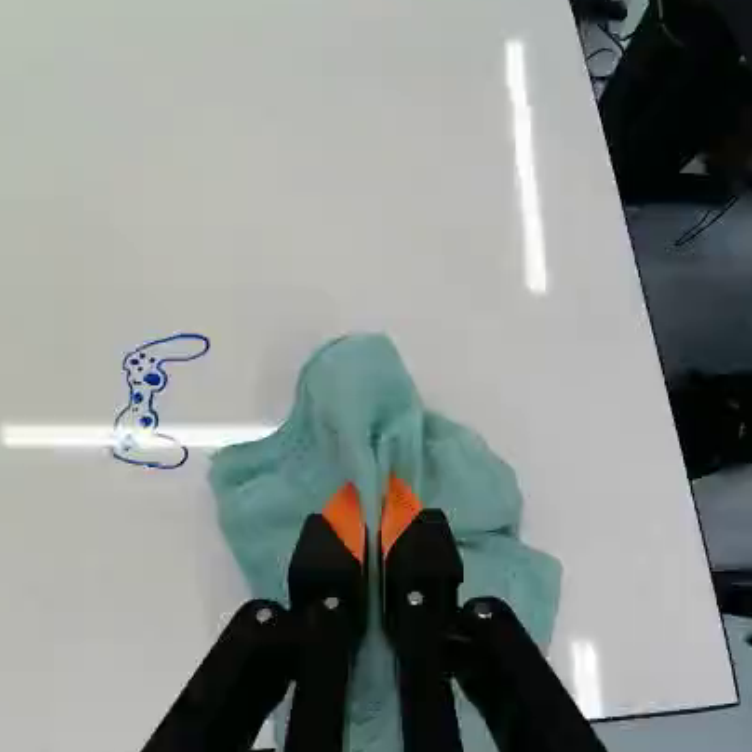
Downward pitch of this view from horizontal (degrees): 69 deg
